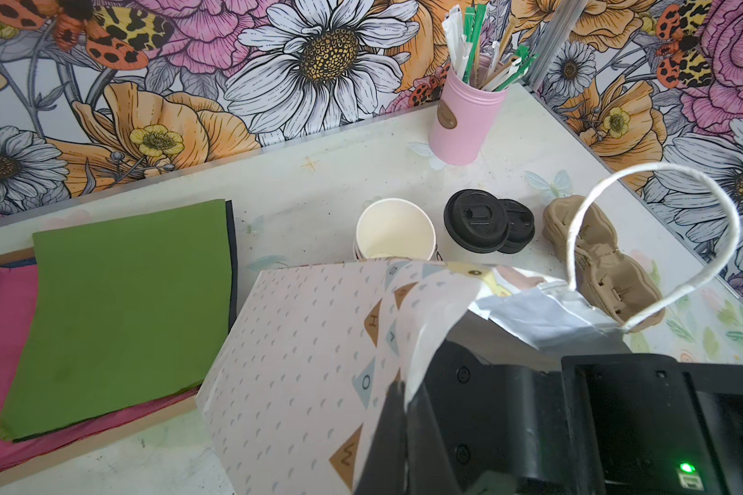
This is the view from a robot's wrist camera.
the black lid at column 475, row 218 width (real): 82 mm
the black lid at column 475, row 218 distance from lens: 395 mm
